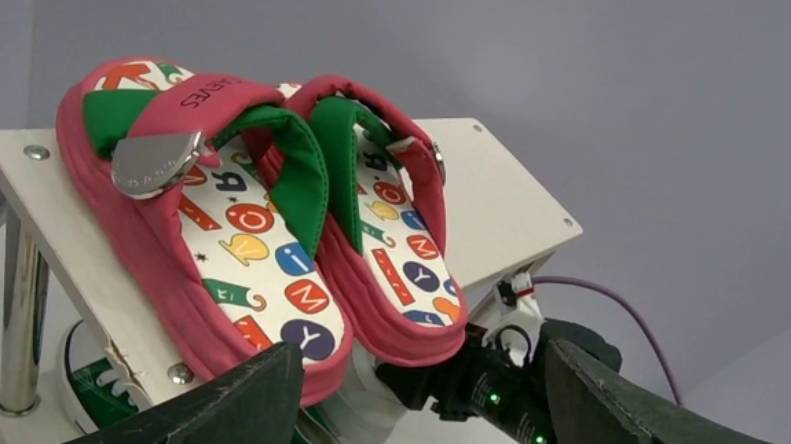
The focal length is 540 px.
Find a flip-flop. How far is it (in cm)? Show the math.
Location: (234, 285)
Edges: (135, 278), (324, 165)
Size in the image = √((324 − 135)² + (278 − 165)²) = 220 px
Actual size ≈ 11.2 cm
Depth = focal length × actual size / size in the image = 540 × 11.2 / 220 = 27.5 cm
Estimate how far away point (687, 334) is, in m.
0.96
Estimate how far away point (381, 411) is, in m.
0.57
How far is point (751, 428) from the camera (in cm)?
93.6
